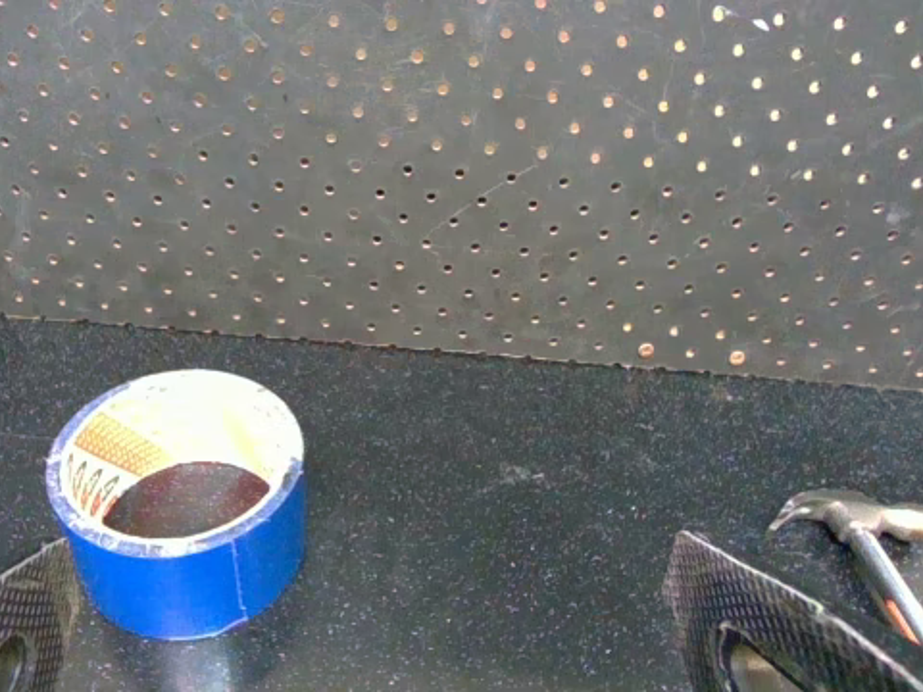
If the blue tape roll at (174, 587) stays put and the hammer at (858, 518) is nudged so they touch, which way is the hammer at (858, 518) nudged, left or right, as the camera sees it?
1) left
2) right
1
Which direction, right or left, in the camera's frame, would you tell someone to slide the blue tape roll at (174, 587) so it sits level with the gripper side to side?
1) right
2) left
1
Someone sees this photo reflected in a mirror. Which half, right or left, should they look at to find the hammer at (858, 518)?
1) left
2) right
1
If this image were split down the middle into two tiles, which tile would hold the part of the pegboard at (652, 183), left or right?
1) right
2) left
1
